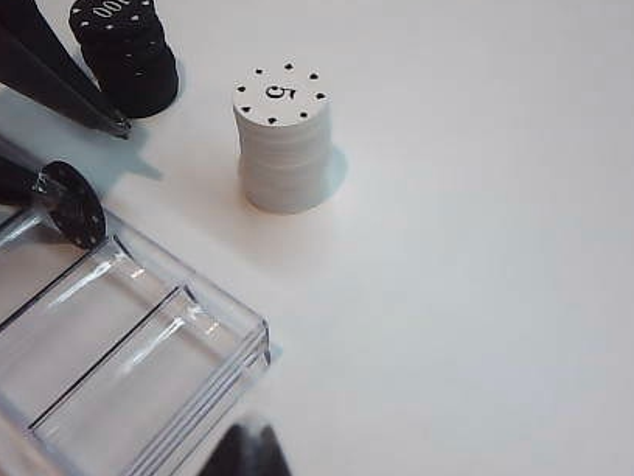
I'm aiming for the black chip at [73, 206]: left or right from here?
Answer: left
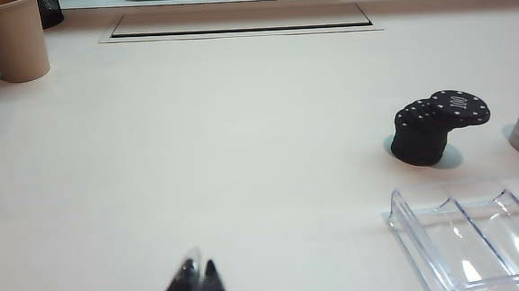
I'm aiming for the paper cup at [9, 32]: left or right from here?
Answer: left
